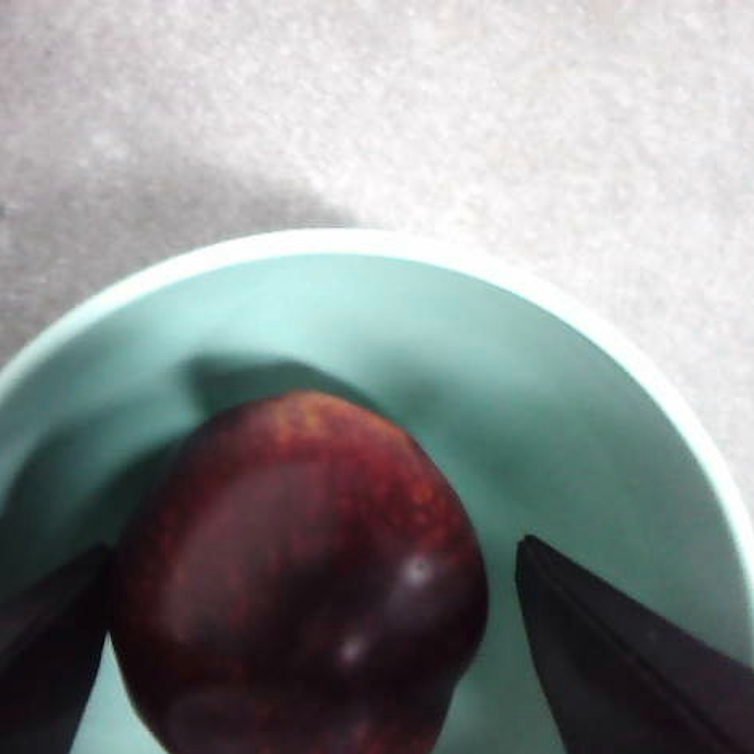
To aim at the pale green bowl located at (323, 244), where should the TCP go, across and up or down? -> Left by 0.0 cm, then up by 5.4 cm
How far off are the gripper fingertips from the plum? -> 2.5 cm
